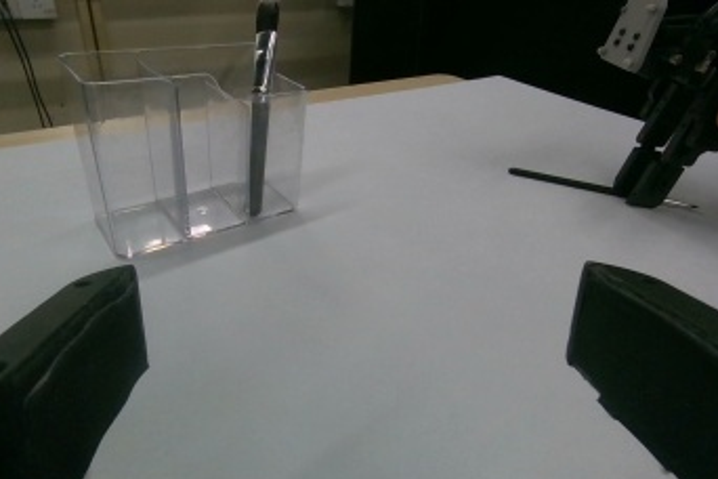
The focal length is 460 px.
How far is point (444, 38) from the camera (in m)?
1.370
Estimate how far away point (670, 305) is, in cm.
7.0
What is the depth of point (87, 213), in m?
0.302
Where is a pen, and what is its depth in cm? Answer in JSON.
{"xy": [259, 160], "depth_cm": 28.2}
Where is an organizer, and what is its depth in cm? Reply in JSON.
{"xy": [160, 101], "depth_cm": 22.8}
